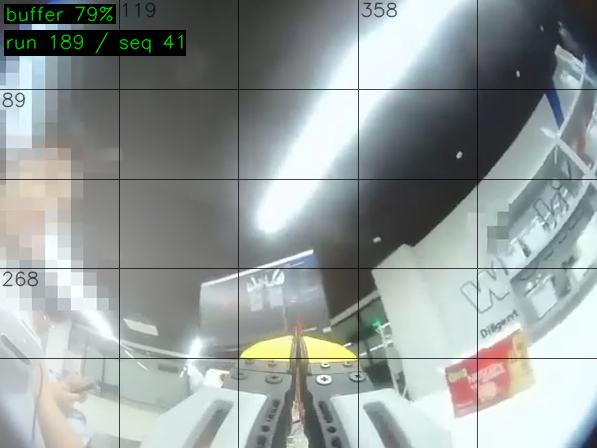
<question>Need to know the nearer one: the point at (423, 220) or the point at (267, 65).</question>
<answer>The point at (267, 65).</answer>
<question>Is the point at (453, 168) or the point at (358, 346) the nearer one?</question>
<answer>The point at (453, 168).</answer>
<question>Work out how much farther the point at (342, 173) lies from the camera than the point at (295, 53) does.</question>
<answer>0.83 metres.</answer>
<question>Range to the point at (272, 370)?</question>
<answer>0.07 metres.</answer>
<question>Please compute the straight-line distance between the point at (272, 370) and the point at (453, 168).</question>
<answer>2.81 metres.</answer>
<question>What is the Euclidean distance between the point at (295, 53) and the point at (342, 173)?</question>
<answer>1.24 metres.</answer>
